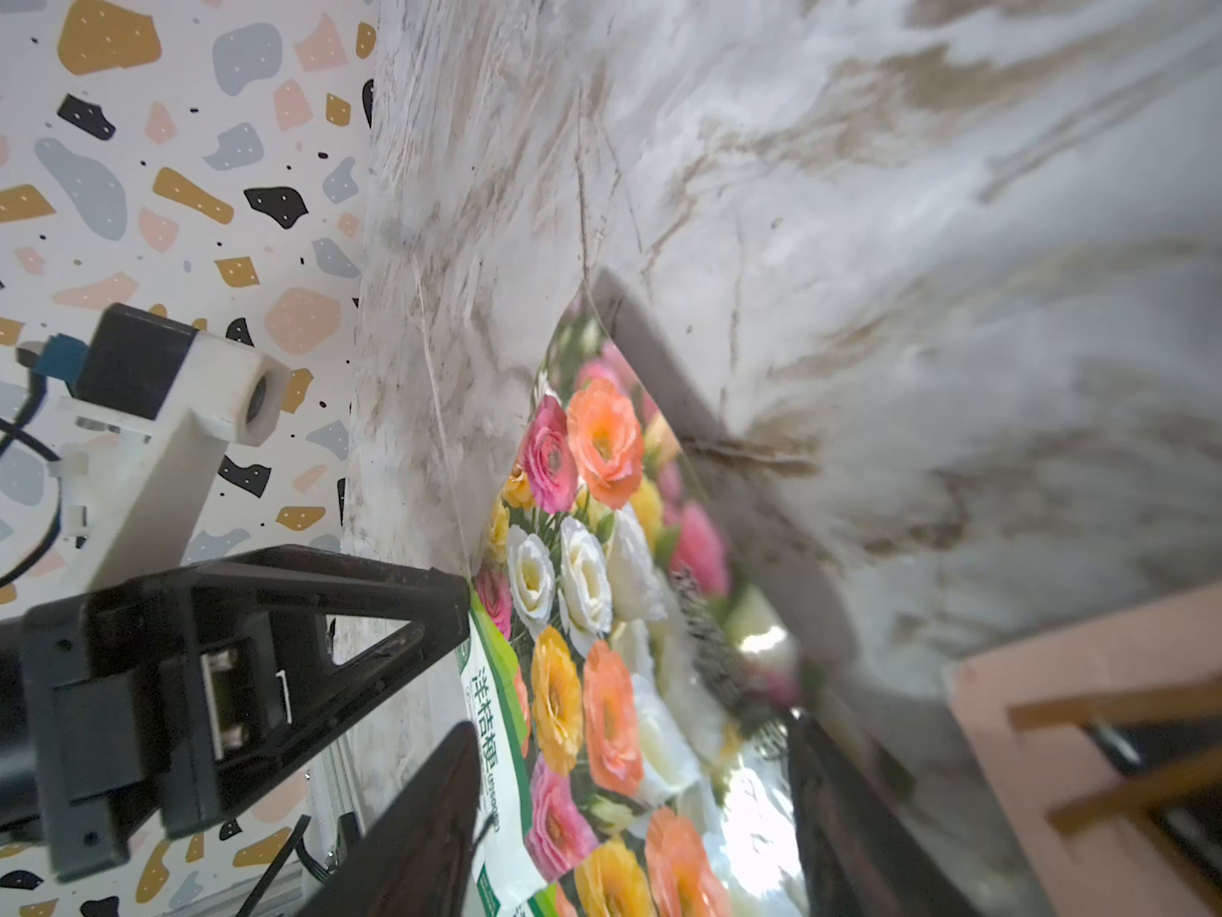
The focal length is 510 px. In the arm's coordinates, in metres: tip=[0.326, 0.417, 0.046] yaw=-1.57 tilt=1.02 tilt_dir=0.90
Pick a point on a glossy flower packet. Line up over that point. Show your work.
Glossy flower packet: pixel (628, 657)
Spot straight below the gripper: (706, 724)
Error right in the picture ≈ -0.023 m
Error up in the picture ≈ 0.008 m
Picture right, in the arm's axes = (cos(yaw), sin(yaw)) = (cos(-1.57), sin(-1.57)) = (0.001, -1.000)
Picture up, in the arm's axes = (-sin(yaw), cos(yaw)) = (1.000, 0.001)
Move = error right · picture right + error up · picture up = -0.023 · (0.001, -1.000) + 0.008 · (1.000, 0.001) = (0.008, 0.023) m
New position = tip + move = (0.326, 0.417) + (0.008, 0.023) = (0.334, 0.440) m
Length of the move = √(0.008² + 0.023²) = 0.024 m
Lined up to begin with (within 0.02 m)? 0.024 ≥ 0.02, so no
